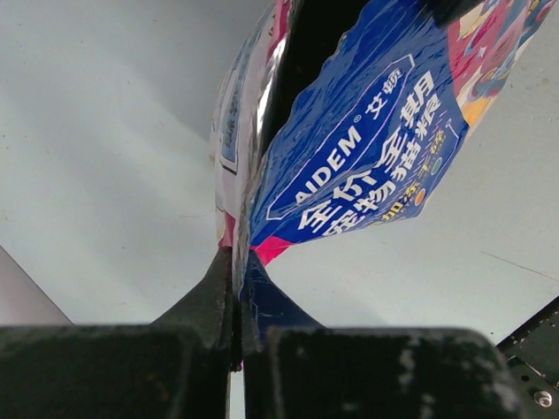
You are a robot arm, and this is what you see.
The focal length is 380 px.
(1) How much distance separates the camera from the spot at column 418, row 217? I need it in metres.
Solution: Its depth is about 0.386 metres.
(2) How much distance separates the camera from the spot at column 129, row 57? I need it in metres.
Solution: Its depth is about 0.432 metres.
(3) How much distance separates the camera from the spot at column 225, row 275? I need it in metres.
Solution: Its depth is about 0.109 metres.
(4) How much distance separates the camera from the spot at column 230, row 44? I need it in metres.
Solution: Its depth is about 0.404 metres.
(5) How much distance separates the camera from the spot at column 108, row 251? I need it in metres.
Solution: Its depth is about 0.470 metres.
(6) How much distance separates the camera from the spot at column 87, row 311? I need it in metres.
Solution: Its depth is about 0.488 metres.
